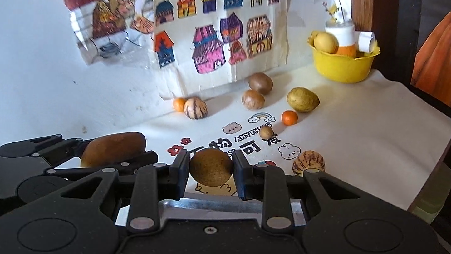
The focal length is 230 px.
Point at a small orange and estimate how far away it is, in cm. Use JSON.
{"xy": [288, 117], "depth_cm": 46.1}
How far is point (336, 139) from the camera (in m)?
0.406
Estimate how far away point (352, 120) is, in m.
0.441
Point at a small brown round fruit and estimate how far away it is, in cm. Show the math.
Pixel: (210, 167)
Edges: (211, 148), (211, 186)
Span in the image = 186 − 148 = 38 px
Real span ≈ 2.3 cm
Depth = focal length × real span ÷ span in the image = 230 × 2.3 ÷ 38 = 13.9 cm
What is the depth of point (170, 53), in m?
0.508
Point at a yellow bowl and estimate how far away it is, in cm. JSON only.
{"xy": [339, 68], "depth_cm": 52.5}
